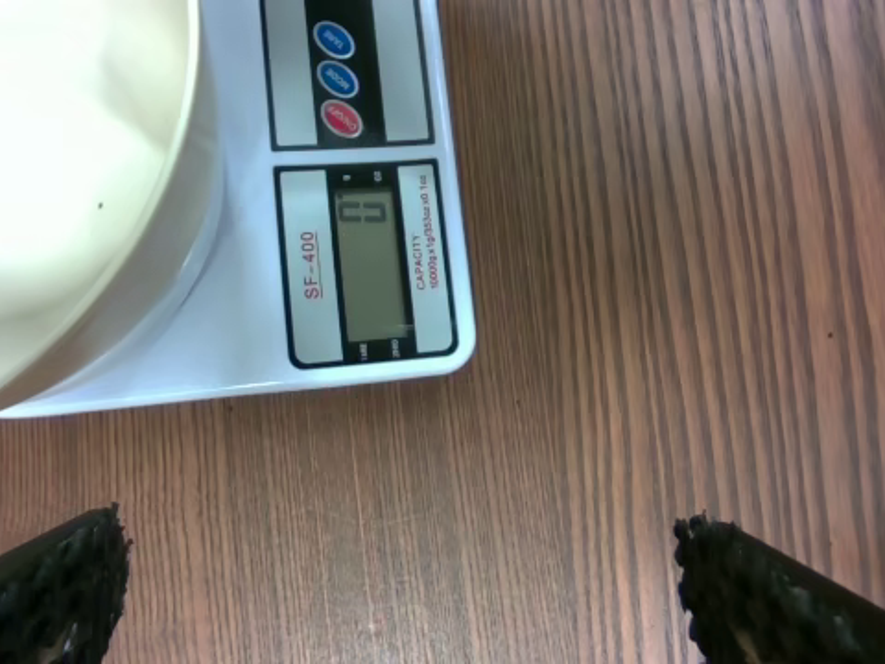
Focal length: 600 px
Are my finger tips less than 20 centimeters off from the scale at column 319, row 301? Yep
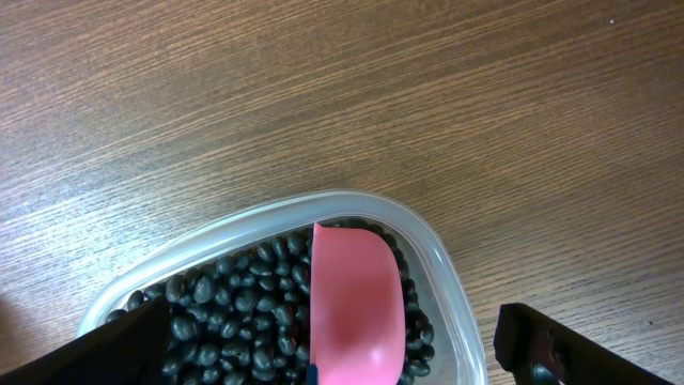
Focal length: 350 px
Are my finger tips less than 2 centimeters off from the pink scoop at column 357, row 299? Nope
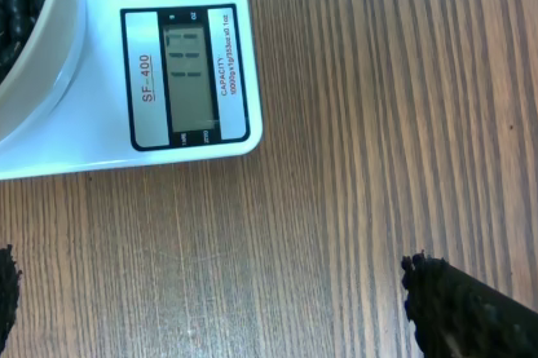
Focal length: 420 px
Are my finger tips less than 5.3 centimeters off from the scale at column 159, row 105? Nope
